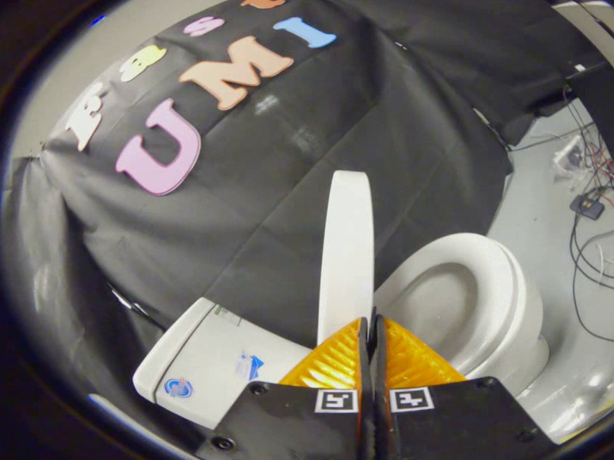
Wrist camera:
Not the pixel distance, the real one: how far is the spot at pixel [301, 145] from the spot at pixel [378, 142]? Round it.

roughly 26 centimeters

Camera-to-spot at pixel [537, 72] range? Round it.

roughly 47 centimeters

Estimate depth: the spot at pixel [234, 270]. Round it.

roughly 70 centimeters

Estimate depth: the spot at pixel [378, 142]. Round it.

roughly 75 centimeters

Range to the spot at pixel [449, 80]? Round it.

roughly 79 centimeters

